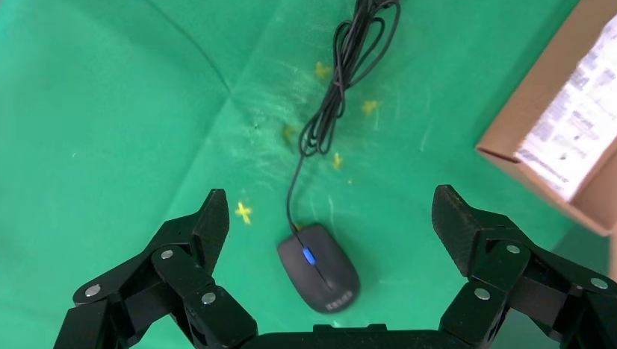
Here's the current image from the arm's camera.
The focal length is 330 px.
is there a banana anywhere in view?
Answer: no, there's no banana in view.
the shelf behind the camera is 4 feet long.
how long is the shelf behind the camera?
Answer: the shelf is 4 feet long.
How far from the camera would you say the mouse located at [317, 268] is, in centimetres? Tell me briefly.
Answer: 32.2 cm or so.
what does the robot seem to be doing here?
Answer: probably packing something into a box
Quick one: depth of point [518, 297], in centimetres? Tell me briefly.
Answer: Somewhere near 10.0 cm.
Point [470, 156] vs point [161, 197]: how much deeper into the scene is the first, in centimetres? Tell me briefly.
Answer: 5.5 cm farther.
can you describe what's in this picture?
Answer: a black wired mouse with a bundled cable lies on a green surface between two black gripper fingers, with an open cardboard box off to the right.
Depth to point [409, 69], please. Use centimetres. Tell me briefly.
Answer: 29.8 cm, roughly.
